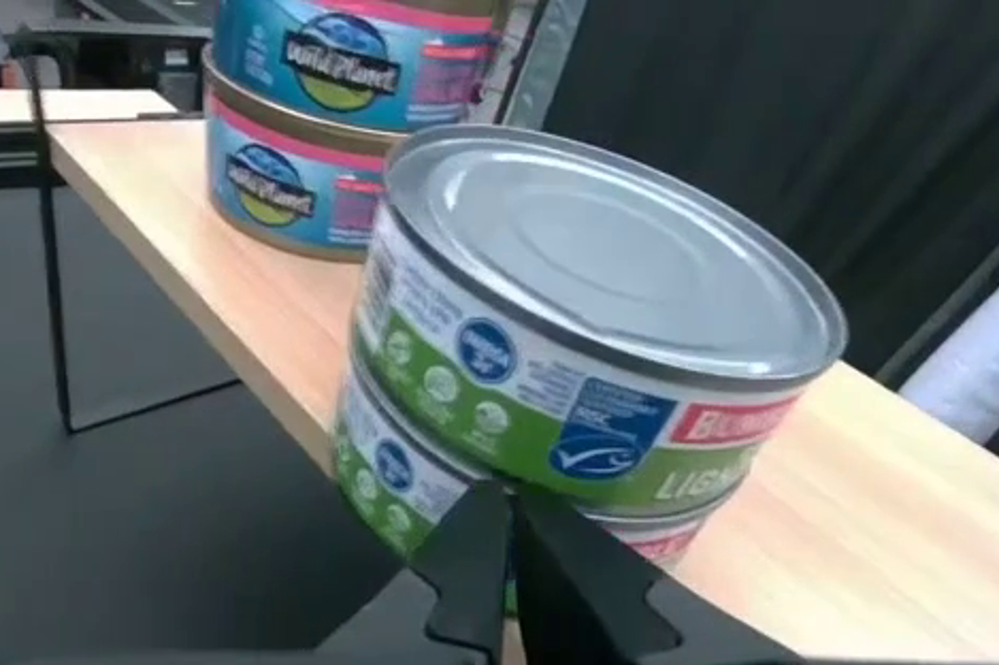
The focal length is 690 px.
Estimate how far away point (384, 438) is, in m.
0.13
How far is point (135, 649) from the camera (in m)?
0.26
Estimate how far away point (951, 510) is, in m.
0.19
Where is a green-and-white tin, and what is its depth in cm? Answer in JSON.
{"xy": [599, 331], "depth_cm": 10.4}
